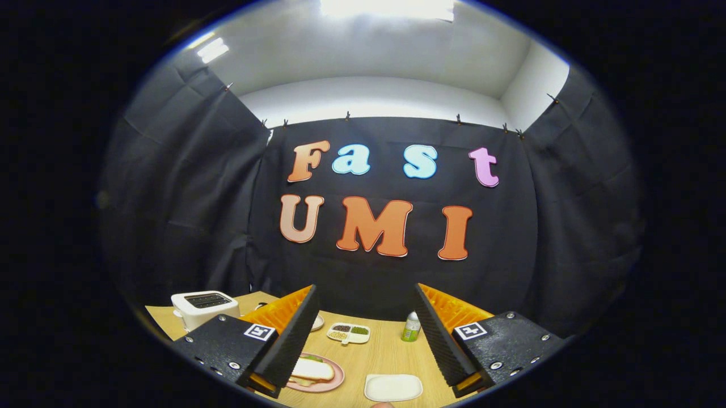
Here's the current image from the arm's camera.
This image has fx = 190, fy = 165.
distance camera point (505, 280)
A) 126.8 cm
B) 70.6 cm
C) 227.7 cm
B) 70.6 cm
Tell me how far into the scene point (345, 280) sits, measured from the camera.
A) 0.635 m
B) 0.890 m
B) 0.890 m
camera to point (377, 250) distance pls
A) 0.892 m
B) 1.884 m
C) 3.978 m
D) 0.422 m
A) 0.892 m
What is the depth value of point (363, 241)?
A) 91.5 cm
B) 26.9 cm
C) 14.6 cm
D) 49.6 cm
A) 91.5 cm
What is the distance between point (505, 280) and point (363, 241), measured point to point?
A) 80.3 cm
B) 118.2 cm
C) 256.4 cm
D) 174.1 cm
A) 80.3 cm
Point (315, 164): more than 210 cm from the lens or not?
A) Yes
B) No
B) No
